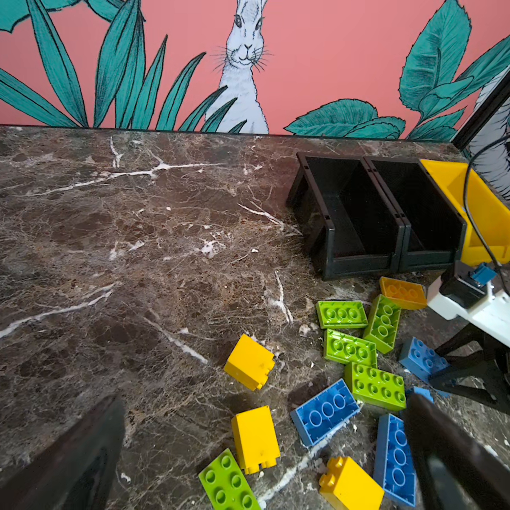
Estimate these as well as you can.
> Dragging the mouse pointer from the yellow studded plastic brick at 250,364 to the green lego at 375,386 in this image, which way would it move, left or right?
right
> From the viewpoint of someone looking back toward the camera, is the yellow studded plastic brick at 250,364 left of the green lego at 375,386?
no
